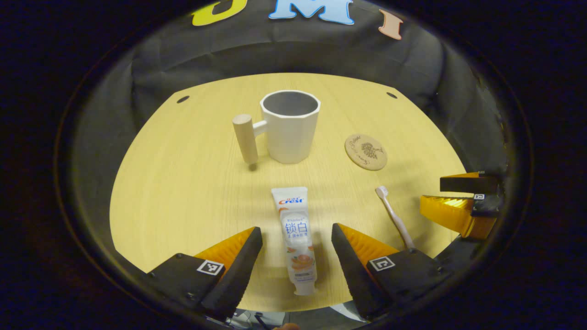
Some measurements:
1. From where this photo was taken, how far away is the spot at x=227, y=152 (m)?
0.209 m
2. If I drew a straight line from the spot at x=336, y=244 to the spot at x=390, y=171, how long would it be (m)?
0.165 m
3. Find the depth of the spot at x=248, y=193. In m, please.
0.176 m
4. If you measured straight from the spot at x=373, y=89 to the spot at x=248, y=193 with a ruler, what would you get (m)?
0.560 m
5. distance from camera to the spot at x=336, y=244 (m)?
0.116 m
